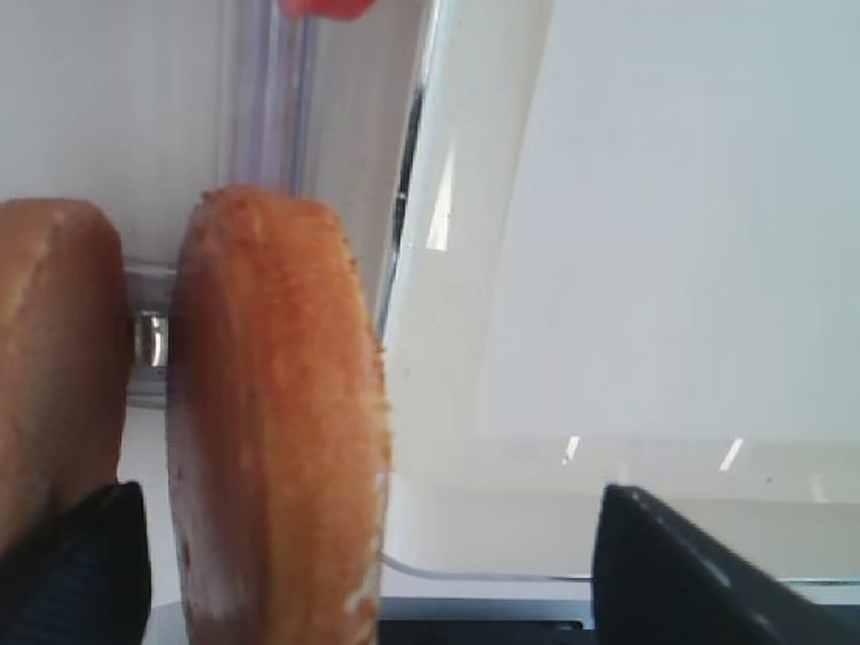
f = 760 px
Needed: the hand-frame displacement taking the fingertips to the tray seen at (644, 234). Right 6.8 centimeters, then up 2.6 centimeters, then forward 7.9 centimeters.
